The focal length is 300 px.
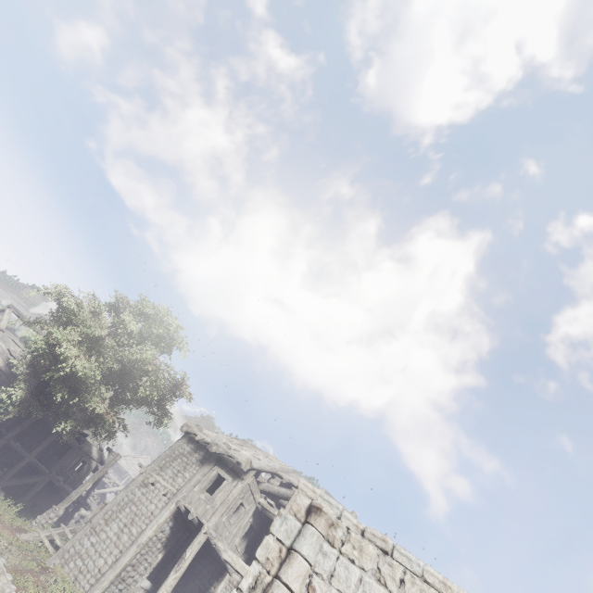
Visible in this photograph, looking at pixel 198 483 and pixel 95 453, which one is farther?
pixel 95 453

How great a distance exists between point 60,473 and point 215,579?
718 inches

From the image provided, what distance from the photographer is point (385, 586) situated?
676cm

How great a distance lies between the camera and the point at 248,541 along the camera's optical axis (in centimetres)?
1675

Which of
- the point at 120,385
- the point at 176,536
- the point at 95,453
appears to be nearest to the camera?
the point at 176,536

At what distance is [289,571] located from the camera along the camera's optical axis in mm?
6758

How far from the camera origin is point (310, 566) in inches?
277

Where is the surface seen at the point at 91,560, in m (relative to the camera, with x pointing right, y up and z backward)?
(-8.90, -11.43, -12.86)

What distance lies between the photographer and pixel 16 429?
66.2 feet

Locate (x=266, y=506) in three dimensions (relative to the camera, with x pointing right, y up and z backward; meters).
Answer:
(-1.66, -11.59, -16.38)

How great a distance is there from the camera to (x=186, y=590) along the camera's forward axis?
15453 mm

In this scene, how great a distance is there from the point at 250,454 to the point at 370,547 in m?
13.2

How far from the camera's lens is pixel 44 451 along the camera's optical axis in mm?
23781

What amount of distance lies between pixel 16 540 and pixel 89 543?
2.75 metres

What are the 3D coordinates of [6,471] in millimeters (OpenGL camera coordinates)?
(-19548, -11754, -19953)

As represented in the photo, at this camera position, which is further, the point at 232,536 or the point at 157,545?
the point at 232,536

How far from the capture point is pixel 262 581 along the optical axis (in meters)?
6.87

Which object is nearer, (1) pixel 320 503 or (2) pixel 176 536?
(1) pixel 320 503

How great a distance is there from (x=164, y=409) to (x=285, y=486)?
31.8ft

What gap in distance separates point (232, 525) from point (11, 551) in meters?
8.81

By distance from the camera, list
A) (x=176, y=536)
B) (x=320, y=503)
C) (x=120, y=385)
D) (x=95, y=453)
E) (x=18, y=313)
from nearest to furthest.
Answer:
(x=320, y=503) → (x=176, y=536) → (x=120, y=385) → (x=18, y=313) → (x=95, y=453)

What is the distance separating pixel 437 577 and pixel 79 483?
104 feet

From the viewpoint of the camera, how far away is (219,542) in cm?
1433
